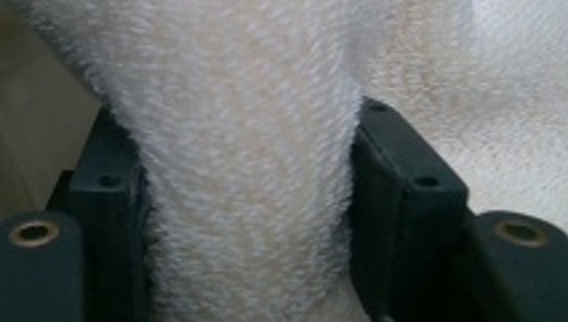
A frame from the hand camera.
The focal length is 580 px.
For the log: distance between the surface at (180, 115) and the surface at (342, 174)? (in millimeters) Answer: 26 millimeters.
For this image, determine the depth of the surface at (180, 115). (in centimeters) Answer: 7.8 centimeters.
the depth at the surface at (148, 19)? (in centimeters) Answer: 7.4 centimeters.
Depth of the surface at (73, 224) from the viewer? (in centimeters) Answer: 6.7 centimeters.
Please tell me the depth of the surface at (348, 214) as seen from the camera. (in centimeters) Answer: 9.0 centimeters.
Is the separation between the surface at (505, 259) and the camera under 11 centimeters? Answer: Yes.
